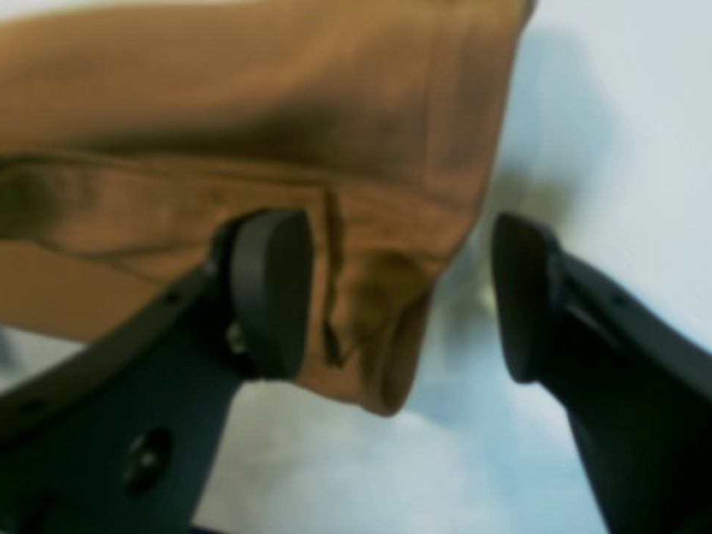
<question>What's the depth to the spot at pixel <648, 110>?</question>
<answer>11.8 cm</answer>
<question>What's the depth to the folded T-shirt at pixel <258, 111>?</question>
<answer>13.9 cm</answer>
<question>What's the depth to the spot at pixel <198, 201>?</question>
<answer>14.5 cm</answer>
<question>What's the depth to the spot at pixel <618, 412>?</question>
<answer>6.4 cm</answer>
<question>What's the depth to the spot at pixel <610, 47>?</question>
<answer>11.7 cm</answer>
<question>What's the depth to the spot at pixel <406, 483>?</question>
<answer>18.4 cm</answer>
